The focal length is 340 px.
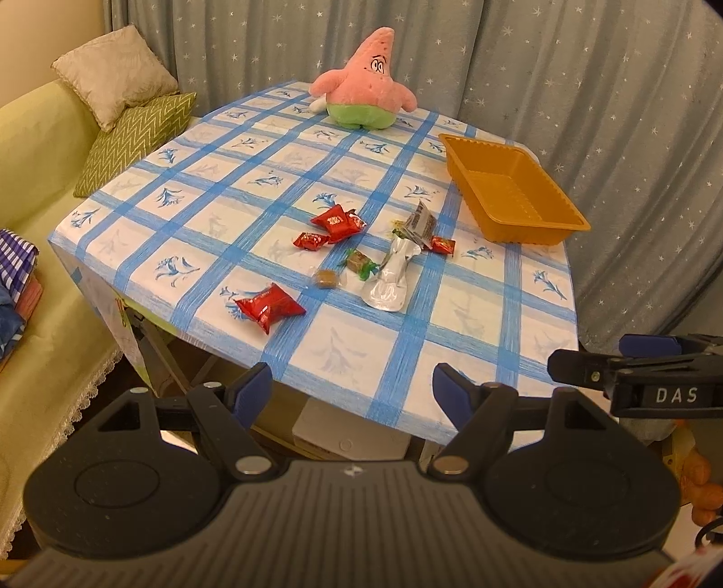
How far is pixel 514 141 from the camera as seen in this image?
860 millimetres

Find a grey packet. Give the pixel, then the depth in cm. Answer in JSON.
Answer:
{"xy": [420, 222], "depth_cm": 45.6}

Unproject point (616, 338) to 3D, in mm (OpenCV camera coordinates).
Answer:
(1193, 234, 1165)

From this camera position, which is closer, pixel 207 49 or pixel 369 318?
pixel 369 318

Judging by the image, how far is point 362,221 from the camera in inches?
18.04

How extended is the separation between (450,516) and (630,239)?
1.321 m

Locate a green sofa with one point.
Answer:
(40, 180)

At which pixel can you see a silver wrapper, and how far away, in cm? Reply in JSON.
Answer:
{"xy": [392, 281], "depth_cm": 38.7}

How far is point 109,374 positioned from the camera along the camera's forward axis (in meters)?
0.924

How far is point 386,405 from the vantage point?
304 mm

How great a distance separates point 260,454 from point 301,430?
735mm

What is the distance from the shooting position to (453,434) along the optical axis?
29.1cm

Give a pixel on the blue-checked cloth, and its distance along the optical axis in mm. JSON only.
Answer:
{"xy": [460, 316], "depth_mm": 389}

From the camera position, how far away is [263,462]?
6.0 cm

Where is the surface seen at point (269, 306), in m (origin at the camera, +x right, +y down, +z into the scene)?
(-0.081, 0.020, 0.323)

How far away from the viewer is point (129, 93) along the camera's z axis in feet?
2.979

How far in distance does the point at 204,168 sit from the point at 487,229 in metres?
0.492

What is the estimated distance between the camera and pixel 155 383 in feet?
2.392

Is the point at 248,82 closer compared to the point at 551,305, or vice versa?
the point at 551,305

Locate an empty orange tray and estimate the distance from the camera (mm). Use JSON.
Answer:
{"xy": [513, 194], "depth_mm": 611}

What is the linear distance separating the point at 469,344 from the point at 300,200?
0.323 m

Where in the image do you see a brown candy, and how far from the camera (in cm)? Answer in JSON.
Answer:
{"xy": [326, 278], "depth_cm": 38.9}

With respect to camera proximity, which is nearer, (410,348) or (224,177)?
(410,348)
